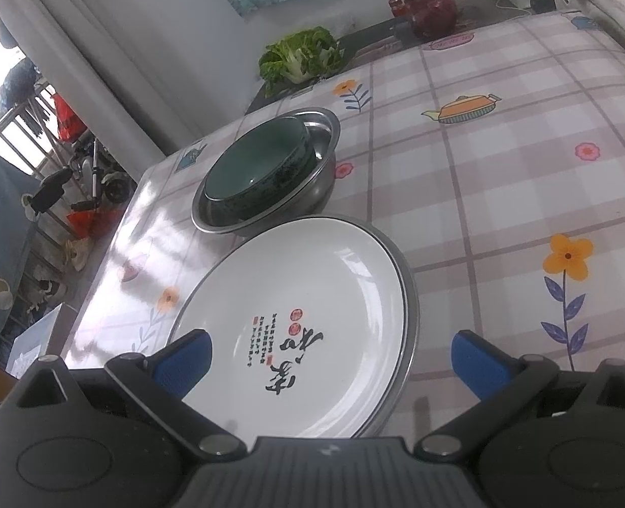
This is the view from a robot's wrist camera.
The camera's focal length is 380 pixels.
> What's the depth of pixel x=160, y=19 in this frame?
1.447 metres.
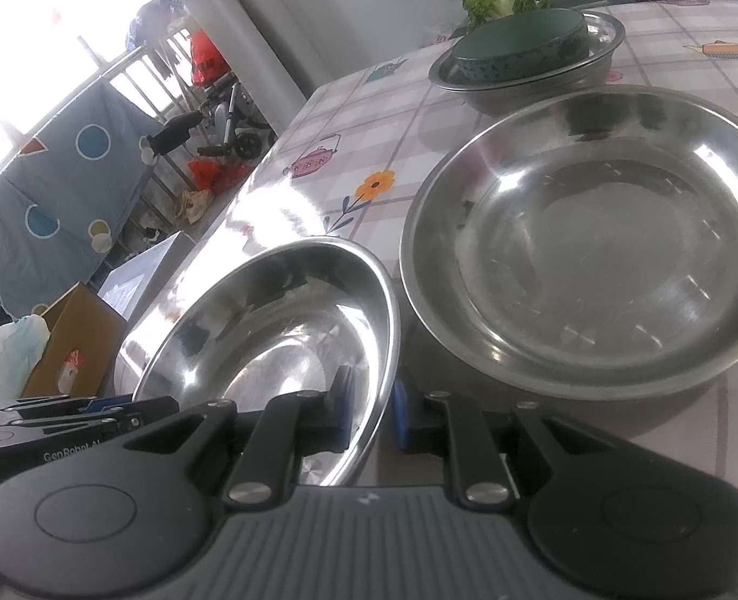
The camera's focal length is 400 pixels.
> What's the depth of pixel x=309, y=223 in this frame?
0.332 metres.
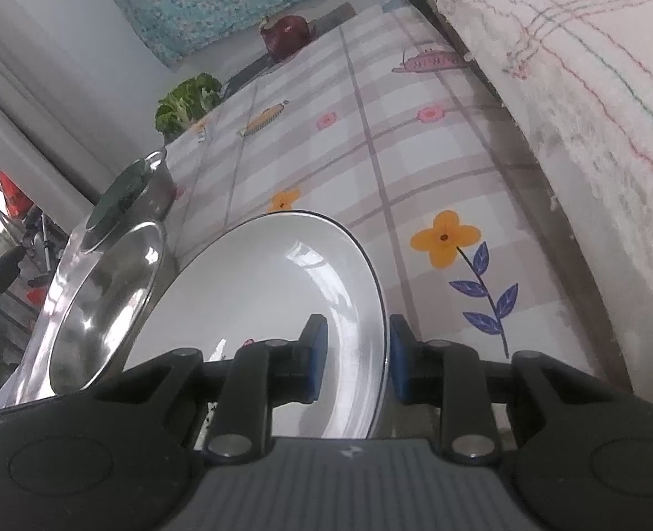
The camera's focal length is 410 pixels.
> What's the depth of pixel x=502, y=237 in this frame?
0.192 metres.
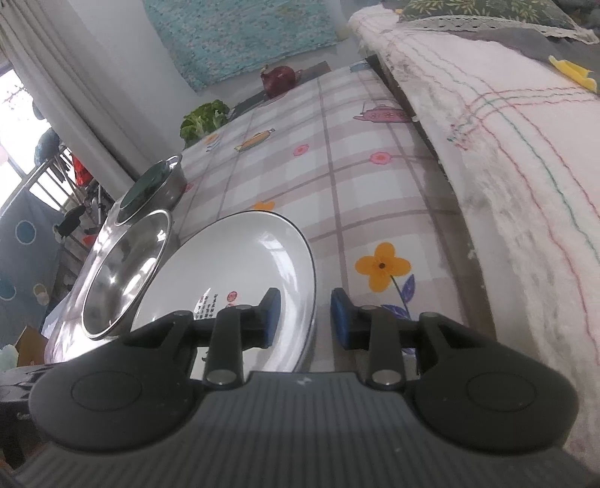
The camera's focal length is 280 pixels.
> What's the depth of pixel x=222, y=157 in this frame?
0.454 metres.
